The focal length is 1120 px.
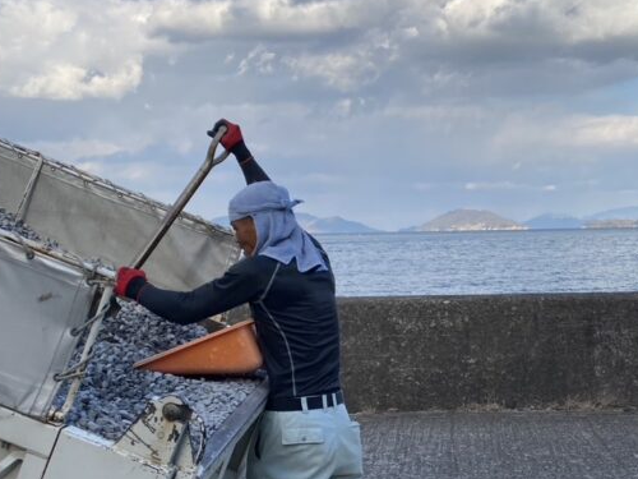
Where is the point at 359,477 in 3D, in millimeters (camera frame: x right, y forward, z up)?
(138, 3824, -816)

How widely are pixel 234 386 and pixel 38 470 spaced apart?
1.18 meters

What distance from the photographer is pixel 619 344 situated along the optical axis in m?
7.96

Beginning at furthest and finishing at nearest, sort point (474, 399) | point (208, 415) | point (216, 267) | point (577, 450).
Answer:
point (474, 399) → point (577, 450) → point (216, 267) → point (208, 415)

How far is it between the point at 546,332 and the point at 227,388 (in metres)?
4.65

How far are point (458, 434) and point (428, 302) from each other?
1.16 m

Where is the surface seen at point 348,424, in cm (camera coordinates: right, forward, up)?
(10, 379, -63)

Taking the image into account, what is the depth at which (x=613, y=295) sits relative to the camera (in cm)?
810

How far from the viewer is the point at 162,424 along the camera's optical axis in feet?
9.15

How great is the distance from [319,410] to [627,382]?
15.8 ft

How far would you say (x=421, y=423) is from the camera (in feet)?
25.5

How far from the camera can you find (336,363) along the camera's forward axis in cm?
378

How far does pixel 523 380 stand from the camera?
8.03 meters

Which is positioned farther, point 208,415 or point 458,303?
point 458,303

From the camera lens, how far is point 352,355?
814 centimetres

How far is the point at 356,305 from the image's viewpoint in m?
8.12

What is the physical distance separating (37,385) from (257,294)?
1.04 m

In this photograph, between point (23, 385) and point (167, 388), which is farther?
point (167, 388)

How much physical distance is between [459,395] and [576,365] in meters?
0.88

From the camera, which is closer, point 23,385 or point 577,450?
point 23,385

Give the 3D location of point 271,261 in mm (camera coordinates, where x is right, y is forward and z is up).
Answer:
(-152, 3666, -72)

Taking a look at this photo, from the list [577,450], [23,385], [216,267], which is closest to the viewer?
[23,385]

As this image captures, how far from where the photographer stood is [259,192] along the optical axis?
3.76 meters
